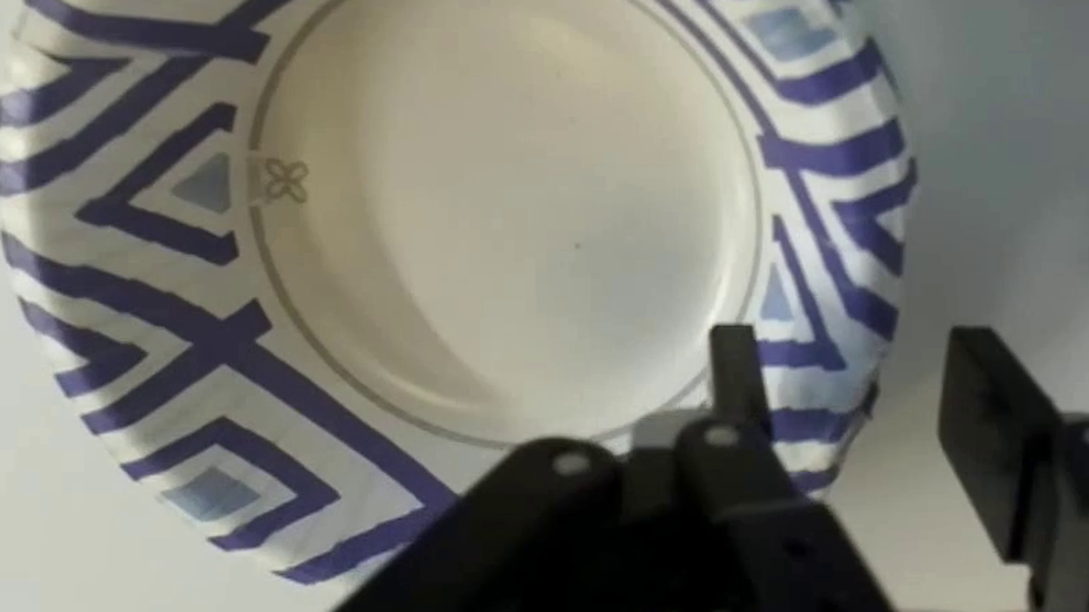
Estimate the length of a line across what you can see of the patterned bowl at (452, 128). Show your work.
Real span ≈ 14.5 cm
Opposite edges: (2, 242), (886, 74)
Apparent span = √((886 - 2)² + (242 - 74)²) = 900 px
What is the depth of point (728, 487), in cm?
11.4
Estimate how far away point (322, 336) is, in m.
0.21
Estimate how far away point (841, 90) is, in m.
0.14
